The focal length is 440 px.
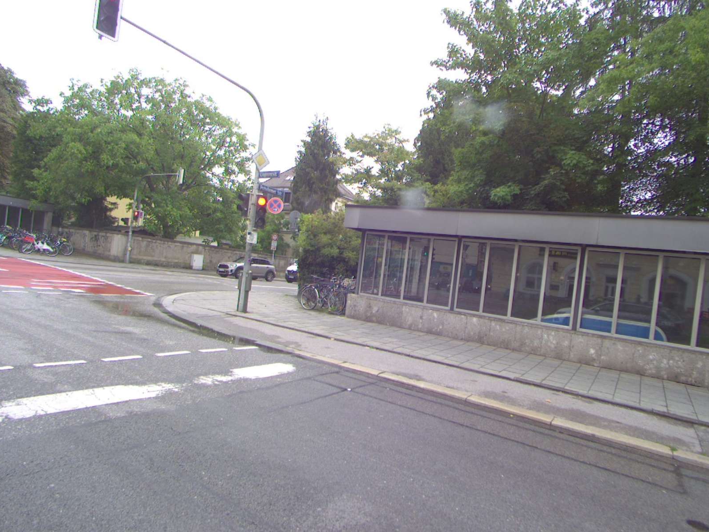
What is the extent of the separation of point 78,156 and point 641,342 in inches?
1090

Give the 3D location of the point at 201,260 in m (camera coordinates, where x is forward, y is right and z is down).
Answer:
(33.16, -11.22, -0.39)

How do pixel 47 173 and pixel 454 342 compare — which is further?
pixel 47 173

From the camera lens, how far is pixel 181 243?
3211 cm

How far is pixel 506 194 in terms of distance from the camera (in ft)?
37.2

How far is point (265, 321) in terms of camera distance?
10.6m

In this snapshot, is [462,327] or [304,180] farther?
[304,180]

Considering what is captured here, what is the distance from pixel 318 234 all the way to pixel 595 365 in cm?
1256

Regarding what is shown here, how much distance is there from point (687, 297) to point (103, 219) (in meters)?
34.2

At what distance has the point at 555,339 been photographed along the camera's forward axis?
925cm

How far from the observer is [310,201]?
48471 mm

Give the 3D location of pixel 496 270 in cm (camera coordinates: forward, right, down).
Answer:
(1409, 467, 14)

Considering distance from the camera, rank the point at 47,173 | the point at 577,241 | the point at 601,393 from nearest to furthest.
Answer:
1. the point at 601,393
2. the point at 577,241
3. the point at 47,173

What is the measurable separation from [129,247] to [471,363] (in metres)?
26.7

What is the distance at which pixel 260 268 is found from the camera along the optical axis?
30.8 metres

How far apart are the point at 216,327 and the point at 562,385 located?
22.1 ft

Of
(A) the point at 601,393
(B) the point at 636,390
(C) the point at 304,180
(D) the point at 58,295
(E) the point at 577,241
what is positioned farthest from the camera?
(C) the point at 304,180

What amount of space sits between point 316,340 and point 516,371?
155 inches

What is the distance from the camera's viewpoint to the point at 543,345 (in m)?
9.40

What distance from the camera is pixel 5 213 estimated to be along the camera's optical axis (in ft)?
102

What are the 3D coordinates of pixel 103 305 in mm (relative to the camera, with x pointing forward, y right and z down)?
(10780, -5953, 911)

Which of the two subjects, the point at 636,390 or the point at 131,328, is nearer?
the point at 636,390

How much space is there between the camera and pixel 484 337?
10138 mm
